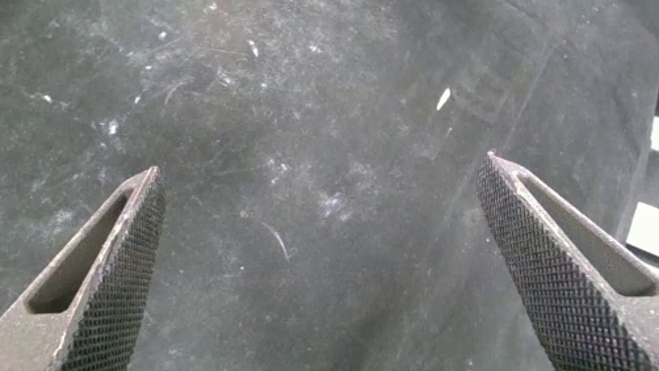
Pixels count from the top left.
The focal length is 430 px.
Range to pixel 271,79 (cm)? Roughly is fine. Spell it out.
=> Twenty-seven centimetres.
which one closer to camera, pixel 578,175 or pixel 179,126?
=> Pixel 179,126.
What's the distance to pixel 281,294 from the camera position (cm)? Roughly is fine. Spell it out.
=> Twenty-four centimetres.
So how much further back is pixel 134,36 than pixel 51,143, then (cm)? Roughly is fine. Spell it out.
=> Three centimetres.
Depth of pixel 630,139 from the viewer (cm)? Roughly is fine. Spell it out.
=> Forty-one centimetres.
